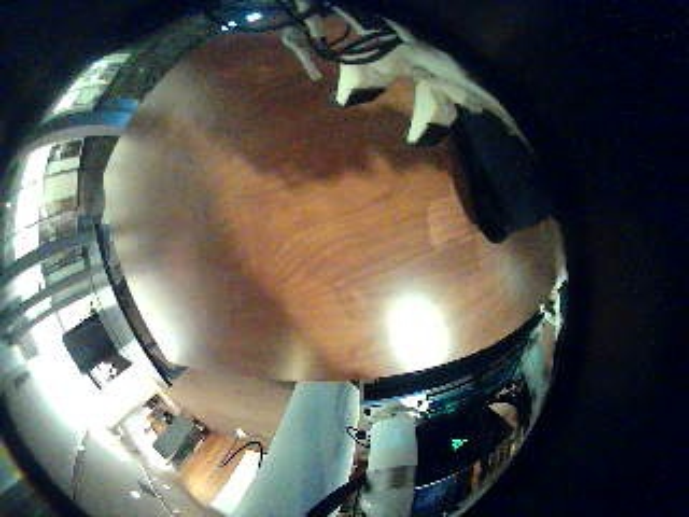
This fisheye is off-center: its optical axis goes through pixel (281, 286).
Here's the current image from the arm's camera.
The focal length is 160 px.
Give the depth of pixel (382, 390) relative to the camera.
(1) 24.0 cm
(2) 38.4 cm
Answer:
(1) 24.0 cm
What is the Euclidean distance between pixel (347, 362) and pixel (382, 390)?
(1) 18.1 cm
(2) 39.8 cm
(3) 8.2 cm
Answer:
(1) 18.1 cm
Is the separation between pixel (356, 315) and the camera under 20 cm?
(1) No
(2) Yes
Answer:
(2) Yes
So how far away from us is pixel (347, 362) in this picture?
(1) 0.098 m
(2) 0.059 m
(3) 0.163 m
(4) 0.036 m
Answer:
(3) 0.163 m
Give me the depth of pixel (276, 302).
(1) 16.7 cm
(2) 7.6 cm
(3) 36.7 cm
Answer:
(1) 16.7 cm
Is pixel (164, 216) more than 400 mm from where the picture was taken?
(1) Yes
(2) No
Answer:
(2) No
